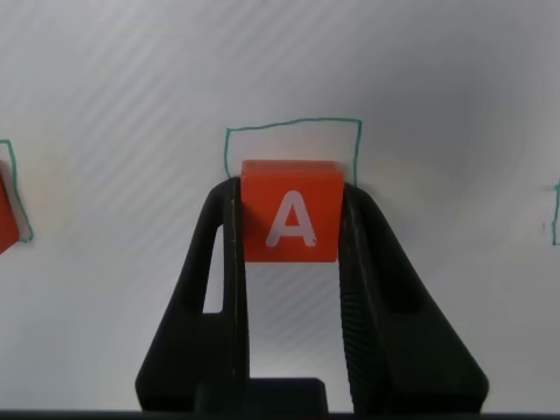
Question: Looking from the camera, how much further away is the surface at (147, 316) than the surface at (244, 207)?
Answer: 3.1 cm

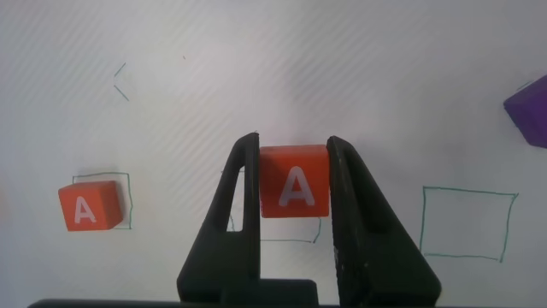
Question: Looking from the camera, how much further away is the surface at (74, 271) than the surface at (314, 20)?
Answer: 5.2 cm

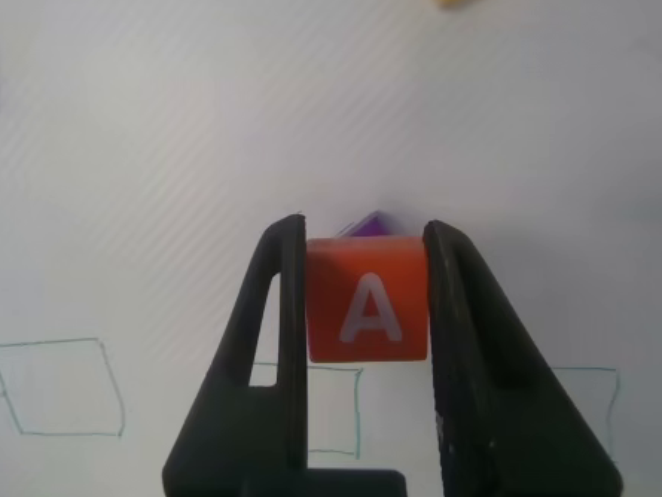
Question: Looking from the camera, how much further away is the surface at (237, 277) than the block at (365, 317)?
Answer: 8.6 cm

